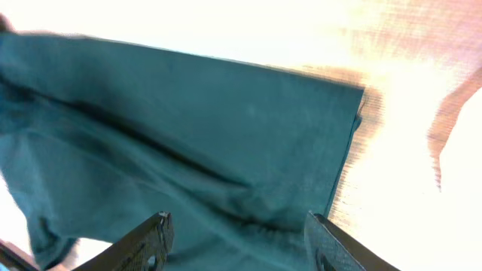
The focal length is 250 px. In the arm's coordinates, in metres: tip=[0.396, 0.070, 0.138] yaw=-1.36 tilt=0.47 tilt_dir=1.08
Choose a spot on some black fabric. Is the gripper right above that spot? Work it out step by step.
Black fabric: at (146, 130)
Going straight down, the gripper lands at: (294, 153)
Error right in the picture ≈ -0.174 m
Error up in the picture ≈ 0.012 m
Picture right, in the arm's axes = (cos(yaw), sin(yaw)) = (cos(-1.36), sin(-1.36)) = (0.209, -0.978)
Picture up, in the arm's axes = (-sin(yaw), cos(yaw)) = (0.978, 0.209)
Move = error right × picture right + error up × picture up = -0.174 × (0.209, -0.978) + 0.012 × (0.978, 0.209) = (-0.025, 0.173) m
Target = tip + move = (0.396, 0.070) + (-0.025, 0.173) = (0.371, 0.243) m
Distance to move = √((-0.025)² + 0.173²) = 0.175 m
Lined up (within 0.02 m)? 0.175 ≥ 0.02, so no
